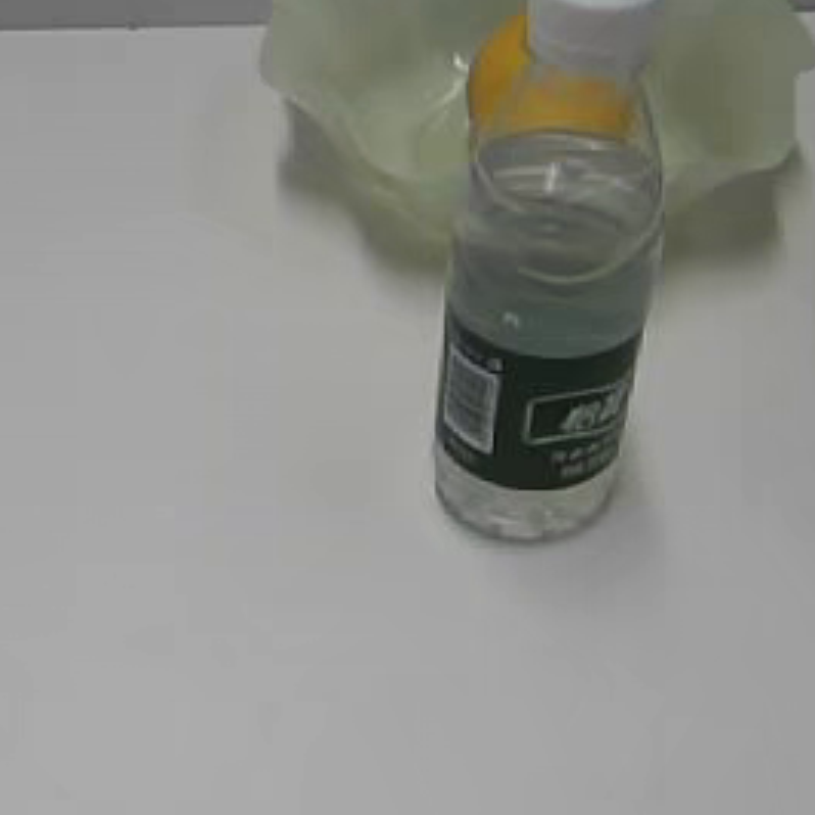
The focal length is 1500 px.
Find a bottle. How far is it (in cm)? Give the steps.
Location: (559, 237)
Endpoints: (458, 224), (657, 264)
Apparent size = sqrt((657 - 458)^2 + (264 - 224)^2) = 203 px
Actual size: about 5.4 cm
Depth = focal length * actual size / apparent size = 1500 * 5.4 / 203 = 39.9 cm
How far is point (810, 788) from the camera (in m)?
0.415
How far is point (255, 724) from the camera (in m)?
0.424
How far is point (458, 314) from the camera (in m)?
0.425
